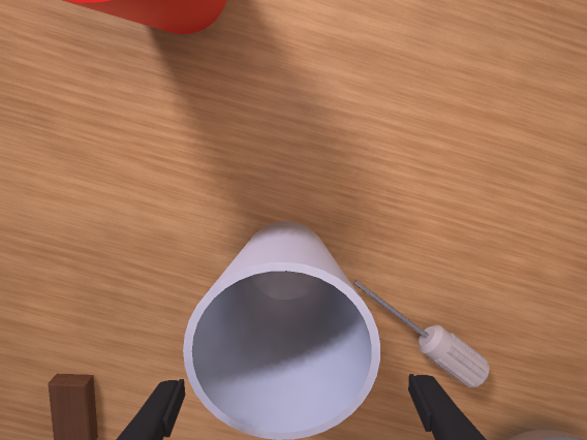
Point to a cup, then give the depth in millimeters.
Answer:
(282, 339), 215 millimeters

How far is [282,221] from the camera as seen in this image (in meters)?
0.245

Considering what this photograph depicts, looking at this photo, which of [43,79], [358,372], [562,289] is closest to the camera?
[358,372]

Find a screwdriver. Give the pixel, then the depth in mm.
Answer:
[442,348], 242 mm

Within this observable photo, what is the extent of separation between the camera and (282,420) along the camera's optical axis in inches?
6.50

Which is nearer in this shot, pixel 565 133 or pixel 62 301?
pixel 565 133

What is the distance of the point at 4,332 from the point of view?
0.851 ft

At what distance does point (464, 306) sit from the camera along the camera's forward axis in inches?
10.12

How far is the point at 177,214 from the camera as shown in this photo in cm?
24.4

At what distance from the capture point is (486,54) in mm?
226

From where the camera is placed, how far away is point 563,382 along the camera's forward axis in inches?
10.57

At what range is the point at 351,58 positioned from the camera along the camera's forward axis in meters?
0.226

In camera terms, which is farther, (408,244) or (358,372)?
(408,244)

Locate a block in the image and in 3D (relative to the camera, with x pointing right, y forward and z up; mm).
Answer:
(73,410), at (-127, 258, -111)

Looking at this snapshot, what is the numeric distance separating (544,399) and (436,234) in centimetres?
12.7

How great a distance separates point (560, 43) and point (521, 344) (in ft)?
0.544

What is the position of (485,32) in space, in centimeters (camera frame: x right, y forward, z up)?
(9.5, 22.4, 9.3)

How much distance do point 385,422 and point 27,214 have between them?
0.241 meters

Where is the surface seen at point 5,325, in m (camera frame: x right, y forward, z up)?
(-0.167, 0.259, -0.061)

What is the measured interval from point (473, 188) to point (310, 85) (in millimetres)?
103
